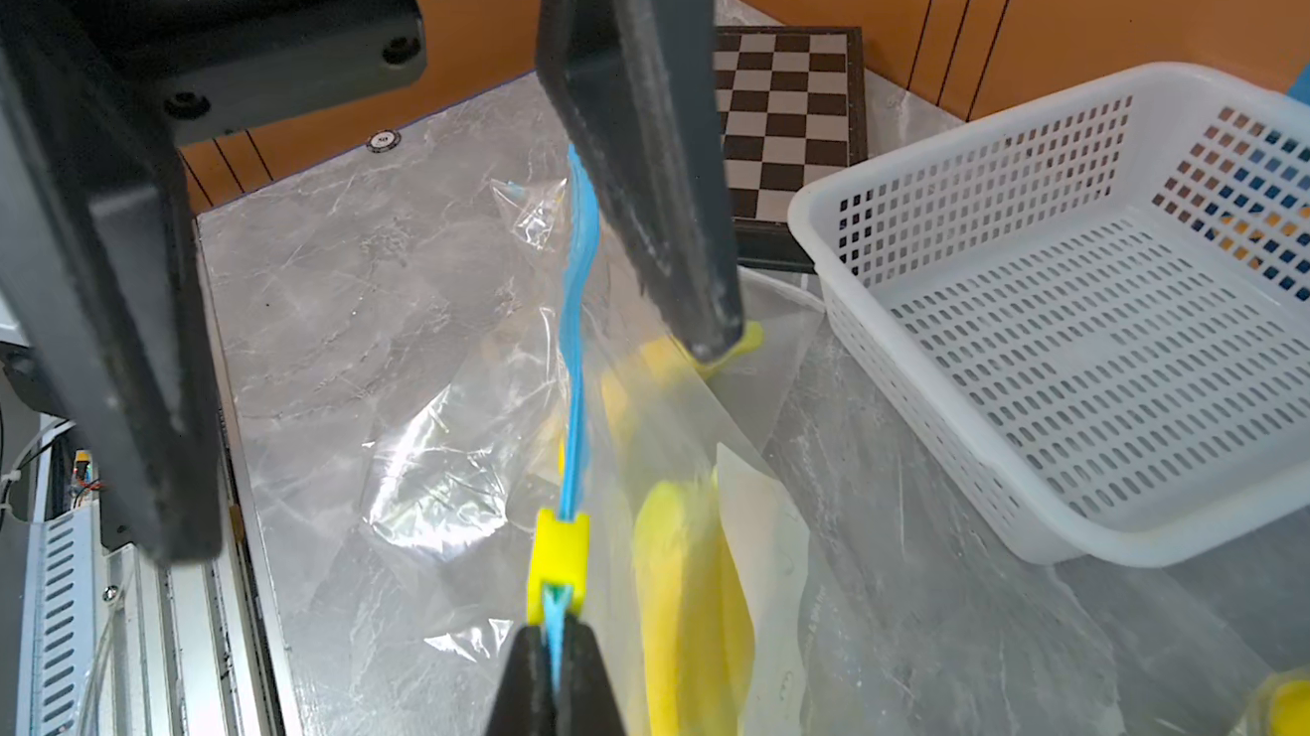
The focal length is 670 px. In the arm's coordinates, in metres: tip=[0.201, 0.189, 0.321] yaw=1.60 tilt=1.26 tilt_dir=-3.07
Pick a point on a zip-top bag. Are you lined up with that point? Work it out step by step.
Zip-top bag: at (438, 494)
Spot straight below the gripper: below the image
Gap right in the image ≈ -0.125 m
Gap up in the image ≈ 0.204 m
Image right, in the arm's axes = (cos(yaw), sin(yaw)) = (cos(1.60), sin(1.60)) = (-0.029, 1.000)
Image up, in the arm's axes = (-sin(yaw), cos(yaw)) = (-1.000, -0.029)
Move = gap right · image right + gap up · image up = -0.125 · (-0.029, 1.000) + 0.204 · (-1.000, -0.029) = (-0.200, -0.131) m
Goal = tip + move = (0.201, 0.189) + (-0.200, -0.131) = (0.001, 0.058) m
Length of the move = √((-0.200)² + (-0.131)²) = 0.239 m
Lined up (within 0.02 m)? 0.239 ≥ 0.02, so no
